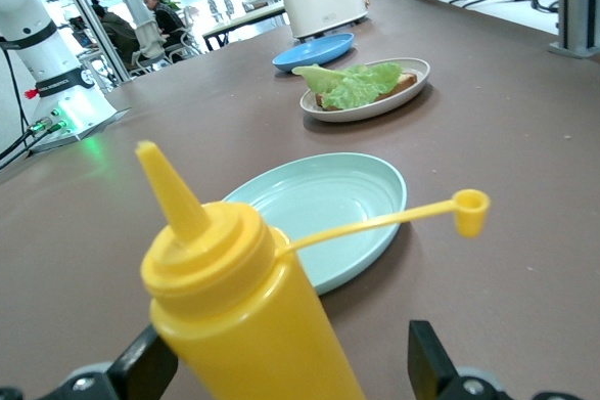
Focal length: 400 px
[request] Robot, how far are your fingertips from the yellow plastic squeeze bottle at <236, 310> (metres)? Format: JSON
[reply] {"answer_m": 0.068}
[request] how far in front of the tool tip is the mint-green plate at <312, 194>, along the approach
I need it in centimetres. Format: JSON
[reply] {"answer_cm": 23.8}
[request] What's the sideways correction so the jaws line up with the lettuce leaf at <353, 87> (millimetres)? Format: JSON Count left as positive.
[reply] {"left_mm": -57}
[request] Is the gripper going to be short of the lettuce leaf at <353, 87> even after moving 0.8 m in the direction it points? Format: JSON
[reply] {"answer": false}
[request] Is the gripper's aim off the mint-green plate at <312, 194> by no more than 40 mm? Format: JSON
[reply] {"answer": true}
